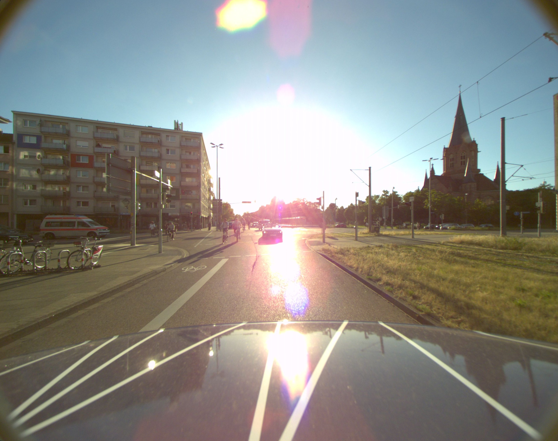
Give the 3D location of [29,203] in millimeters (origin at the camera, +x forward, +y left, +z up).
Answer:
(35184, 45058, 3422)

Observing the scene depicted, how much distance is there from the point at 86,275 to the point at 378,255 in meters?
10.9

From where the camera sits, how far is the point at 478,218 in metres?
74.6

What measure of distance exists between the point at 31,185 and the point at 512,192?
133m

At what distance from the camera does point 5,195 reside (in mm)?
33899

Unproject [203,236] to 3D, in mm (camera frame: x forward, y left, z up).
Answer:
(21774, 8488, -1512)

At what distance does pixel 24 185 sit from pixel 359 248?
5550 cm

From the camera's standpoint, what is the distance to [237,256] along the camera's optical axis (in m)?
9.67

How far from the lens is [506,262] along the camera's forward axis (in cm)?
736

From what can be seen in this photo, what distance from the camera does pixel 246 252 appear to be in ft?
35.5

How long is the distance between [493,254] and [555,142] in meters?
44.1

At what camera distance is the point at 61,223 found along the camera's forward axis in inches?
777

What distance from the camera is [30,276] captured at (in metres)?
6.28

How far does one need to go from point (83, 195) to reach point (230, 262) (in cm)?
4562

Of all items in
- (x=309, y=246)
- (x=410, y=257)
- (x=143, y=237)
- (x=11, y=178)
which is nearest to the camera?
(x=410, y=257)

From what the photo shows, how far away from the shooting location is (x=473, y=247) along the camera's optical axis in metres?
11.0

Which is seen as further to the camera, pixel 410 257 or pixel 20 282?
pixel 410 257

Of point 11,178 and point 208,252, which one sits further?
point 11,178

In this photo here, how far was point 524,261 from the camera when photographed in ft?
24.3

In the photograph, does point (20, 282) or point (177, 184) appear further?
point (177, 184)

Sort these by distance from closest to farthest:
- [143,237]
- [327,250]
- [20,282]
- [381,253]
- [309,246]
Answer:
[20,282]
[381,253]
[327,250]
[309,246]
[143,237]

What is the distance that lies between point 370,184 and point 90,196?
159 feet

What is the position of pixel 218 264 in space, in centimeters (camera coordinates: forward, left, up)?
(788, 249, -170)
